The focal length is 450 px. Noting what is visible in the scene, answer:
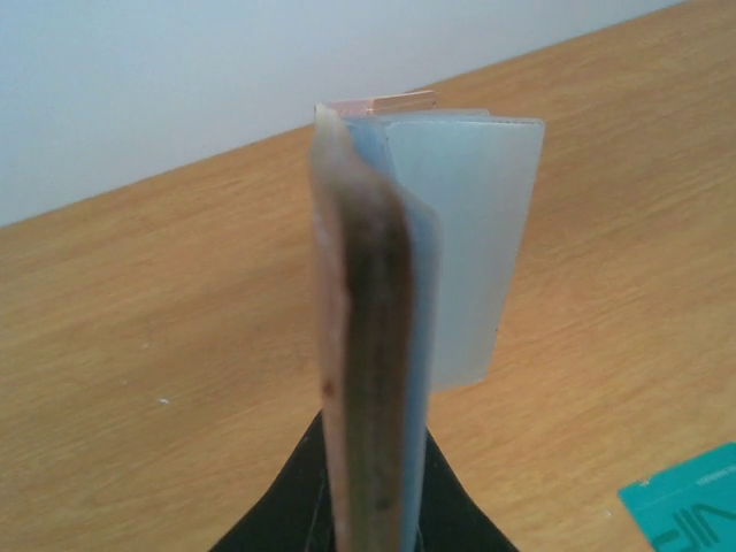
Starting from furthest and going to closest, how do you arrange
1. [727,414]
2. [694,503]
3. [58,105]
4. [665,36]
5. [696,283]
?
[665,36], [58,105], [696,283], [727,414], [694,503]

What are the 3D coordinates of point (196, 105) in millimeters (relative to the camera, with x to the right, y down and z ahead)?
(-191, -190, 507)

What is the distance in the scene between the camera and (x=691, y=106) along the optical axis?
0.493 m

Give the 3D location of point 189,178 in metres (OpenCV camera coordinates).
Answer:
(-0.207, -0.111, 0.530)

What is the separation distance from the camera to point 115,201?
52.2cm

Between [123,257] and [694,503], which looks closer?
[694,503]

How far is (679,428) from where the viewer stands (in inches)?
11.38

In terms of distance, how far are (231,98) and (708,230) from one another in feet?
1.631

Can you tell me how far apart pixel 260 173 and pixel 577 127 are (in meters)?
0.361

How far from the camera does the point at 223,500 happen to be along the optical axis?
0.298 m

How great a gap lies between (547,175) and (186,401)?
394mm

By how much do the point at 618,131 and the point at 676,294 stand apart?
21.8 cm

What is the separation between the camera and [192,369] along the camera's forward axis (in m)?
0.365

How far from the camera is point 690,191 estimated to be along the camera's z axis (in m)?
0.415

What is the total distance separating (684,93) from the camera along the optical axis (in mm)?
510

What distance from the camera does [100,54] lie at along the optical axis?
440 millimetres

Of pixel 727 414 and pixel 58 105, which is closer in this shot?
pixel 727 414
